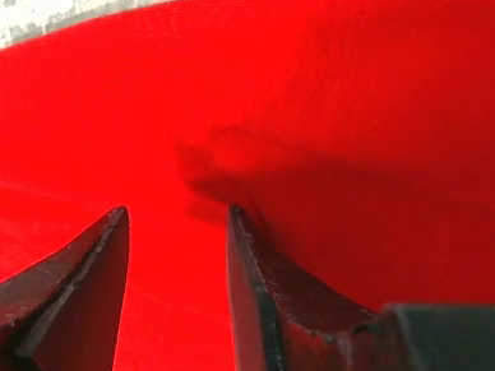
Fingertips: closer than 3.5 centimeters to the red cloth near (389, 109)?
no

